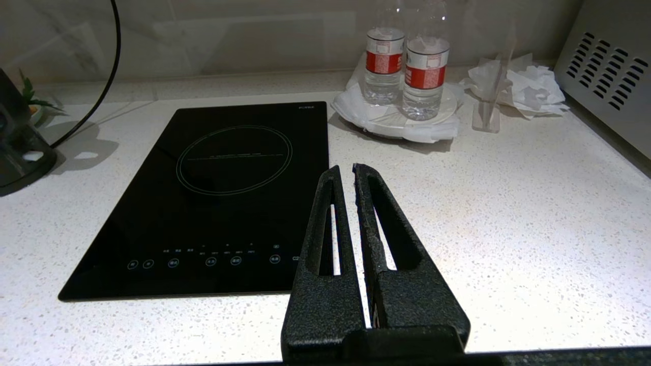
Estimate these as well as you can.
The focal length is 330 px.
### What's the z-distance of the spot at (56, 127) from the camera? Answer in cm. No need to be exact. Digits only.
64

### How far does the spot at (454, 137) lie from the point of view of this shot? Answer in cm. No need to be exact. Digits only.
56

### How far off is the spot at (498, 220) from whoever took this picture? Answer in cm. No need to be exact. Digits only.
42

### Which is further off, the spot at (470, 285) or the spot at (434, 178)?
spot at (434, 178)

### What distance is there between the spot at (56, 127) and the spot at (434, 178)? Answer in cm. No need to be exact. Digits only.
72

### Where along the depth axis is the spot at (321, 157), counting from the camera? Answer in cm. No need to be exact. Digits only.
53

